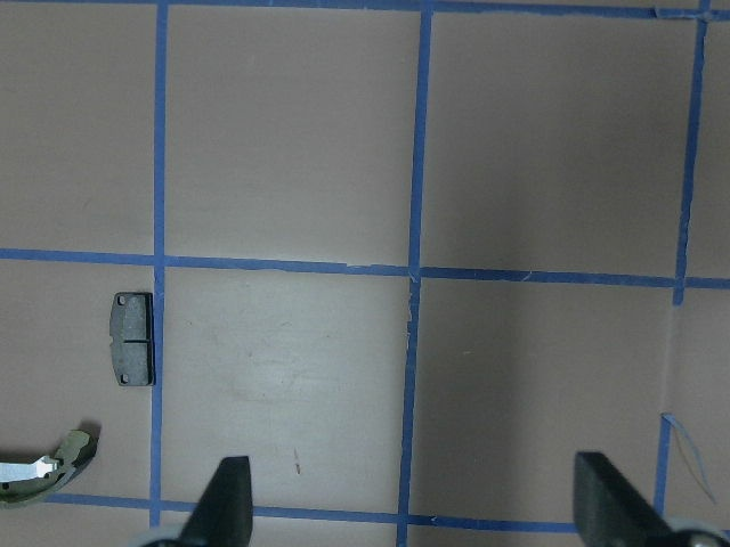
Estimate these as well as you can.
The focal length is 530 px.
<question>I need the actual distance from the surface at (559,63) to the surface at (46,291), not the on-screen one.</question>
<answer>52.2 centimetres</answer>
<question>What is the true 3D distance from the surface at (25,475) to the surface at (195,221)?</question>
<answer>28.6 centimetres</answer>
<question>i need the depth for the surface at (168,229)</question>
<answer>49.6 centimetres</answer>
